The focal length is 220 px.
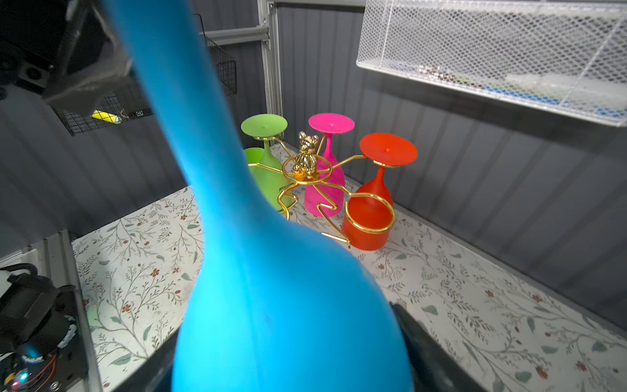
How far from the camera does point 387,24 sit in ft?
1.263

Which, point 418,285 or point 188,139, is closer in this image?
point 188,139

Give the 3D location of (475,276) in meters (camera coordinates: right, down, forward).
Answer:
(0.392, 0.179, 0.493)

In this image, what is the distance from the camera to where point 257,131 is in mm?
349

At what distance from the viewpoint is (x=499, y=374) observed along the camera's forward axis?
0.366 metres

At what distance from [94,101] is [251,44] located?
2.506ft

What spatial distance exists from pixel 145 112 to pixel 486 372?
0.802 meters

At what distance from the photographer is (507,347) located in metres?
0.394

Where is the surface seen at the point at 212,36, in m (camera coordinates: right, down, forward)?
(-0.257, -0.418, 0.632)

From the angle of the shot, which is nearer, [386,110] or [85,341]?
[85,341]

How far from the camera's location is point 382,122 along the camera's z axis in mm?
615

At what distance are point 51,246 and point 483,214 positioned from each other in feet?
3.541

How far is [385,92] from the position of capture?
575 mm

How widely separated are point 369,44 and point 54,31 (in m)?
0.451

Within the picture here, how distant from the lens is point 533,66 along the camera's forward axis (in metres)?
0.315

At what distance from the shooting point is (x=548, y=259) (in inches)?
18.61

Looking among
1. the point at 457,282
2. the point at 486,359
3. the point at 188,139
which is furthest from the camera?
the point at 457,282

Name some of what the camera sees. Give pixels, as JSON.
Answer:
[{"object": "wine glass rack", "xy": [307, 157]}]
